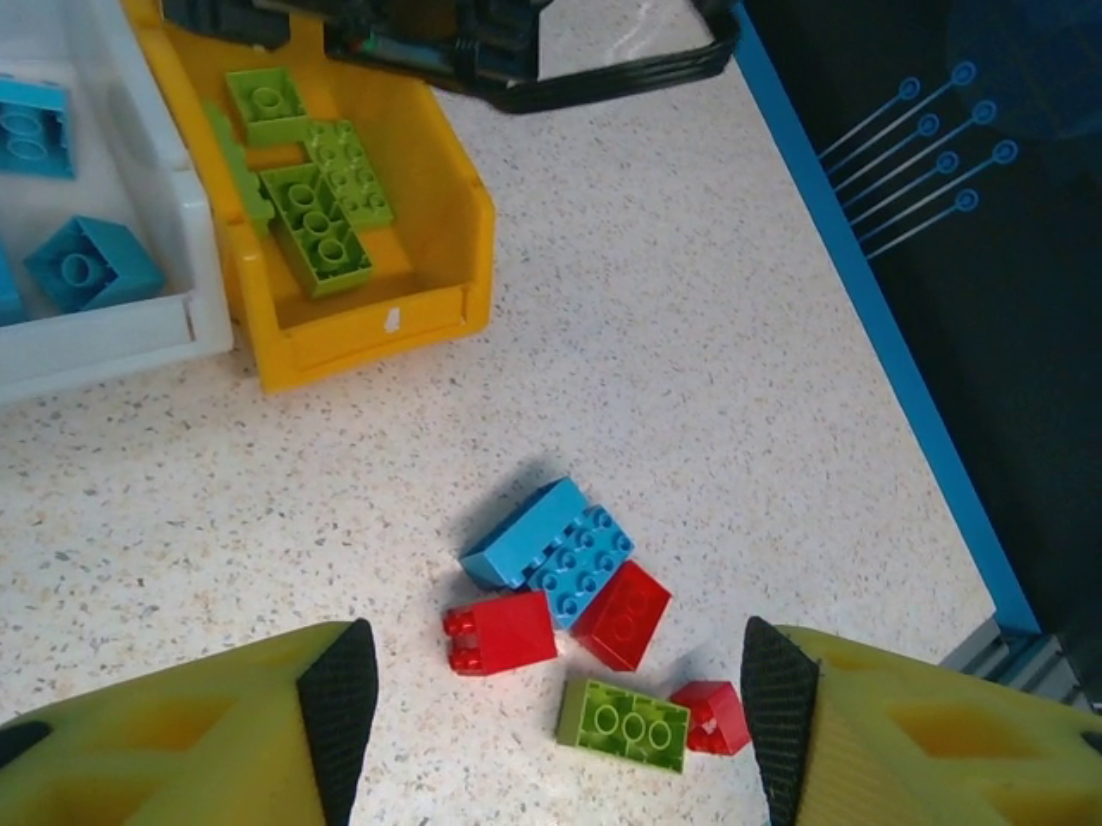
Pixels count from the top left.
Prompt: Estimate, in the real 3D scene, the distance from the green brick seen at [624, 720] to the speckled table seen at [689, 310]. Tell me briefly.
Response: Looks like 27.6 centimetres.

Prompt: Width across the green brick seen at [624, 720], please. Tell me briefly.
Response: Something like 3.1 centimetres.

